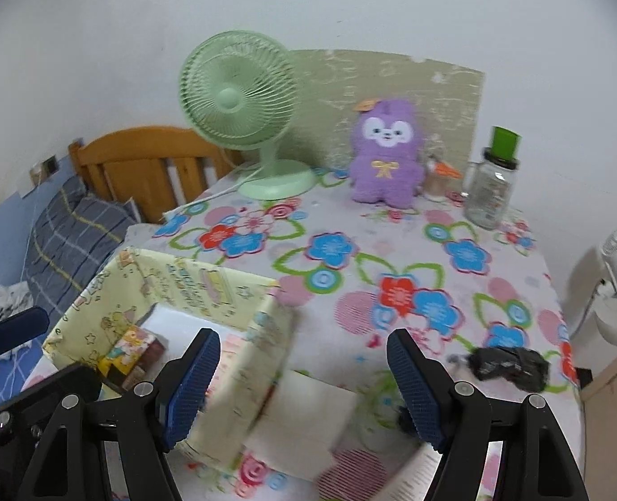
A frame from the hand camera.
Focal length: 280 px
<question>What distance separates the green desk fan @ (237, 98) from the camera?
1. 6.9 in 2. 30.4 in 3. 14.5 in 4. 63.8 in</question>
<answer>3.</answer>
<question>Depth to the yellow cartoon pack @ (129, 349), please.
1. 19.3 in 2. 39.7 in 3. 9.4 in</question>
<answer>3.</answer>
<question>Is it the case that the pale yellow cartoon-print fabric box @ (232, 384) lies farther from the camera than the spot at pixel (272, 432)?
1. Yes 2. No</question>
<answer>2.</answer>
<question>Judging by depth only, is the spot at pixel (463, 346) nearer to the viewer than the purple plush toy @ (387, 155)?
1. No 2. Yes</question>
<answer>2.</answer>
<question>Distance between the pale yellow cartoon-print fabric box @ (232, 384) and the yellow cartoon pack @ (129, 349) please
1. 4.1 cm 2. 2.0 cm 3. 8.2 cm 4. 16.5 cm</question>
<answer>4.</answer>
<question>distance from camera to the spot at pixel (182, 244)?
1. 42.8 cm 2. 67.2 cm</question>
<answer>1.</answer>
